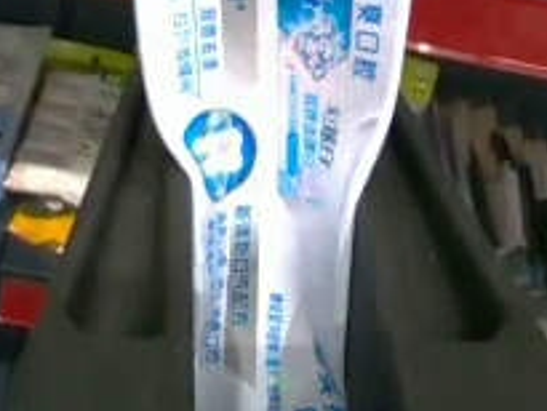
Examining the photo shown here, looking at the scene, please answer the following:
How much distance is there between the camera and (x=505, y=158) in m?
0.885

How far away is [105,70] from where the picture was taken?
857mm

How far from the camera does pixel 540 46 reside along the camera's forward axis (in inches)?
18.13

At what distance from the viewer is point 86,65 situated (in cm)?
86.2

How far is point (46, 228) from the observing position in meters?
0.769

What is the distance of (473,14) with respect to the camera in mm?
447

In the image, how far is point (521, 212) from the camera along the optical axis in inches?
33.45
